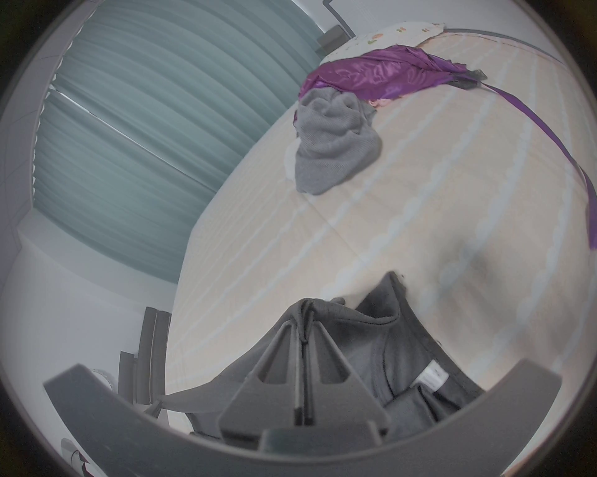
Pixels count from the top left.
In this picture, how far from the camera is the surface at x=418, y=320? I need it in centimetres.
11.4 cm
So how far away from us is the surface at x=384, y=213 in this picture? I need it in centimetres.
18.2 cm
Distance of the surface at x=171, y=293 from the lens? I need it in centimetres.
197.9 cm
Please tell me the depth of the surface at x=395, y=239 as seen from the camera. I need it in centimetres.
16.2 cm
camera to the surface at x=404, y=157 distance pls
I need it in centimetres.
18.8 cm
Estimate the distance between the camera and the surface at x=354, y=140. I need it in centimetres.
20.4 cm
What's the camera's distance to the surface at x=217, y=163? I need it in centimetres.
120.9 cm
